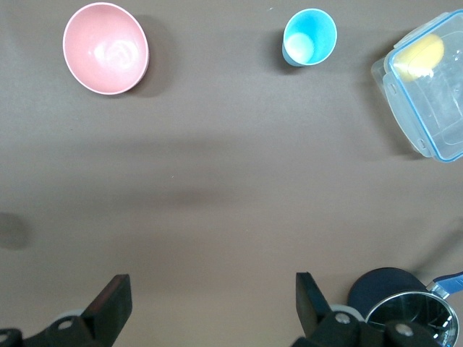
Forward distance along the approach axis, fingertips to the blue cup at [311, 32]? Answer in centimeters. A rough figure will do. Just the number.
32
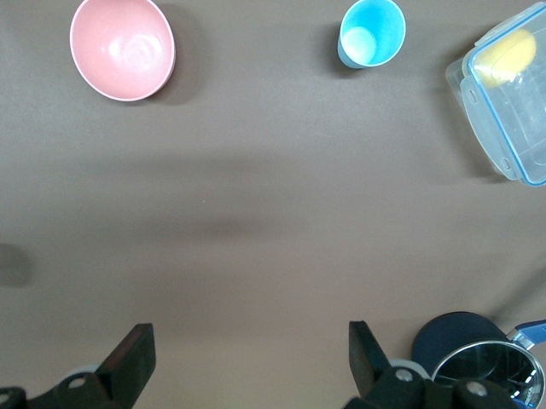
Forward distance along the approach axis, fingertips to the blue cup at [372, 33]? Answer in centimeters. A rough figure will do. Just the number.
32
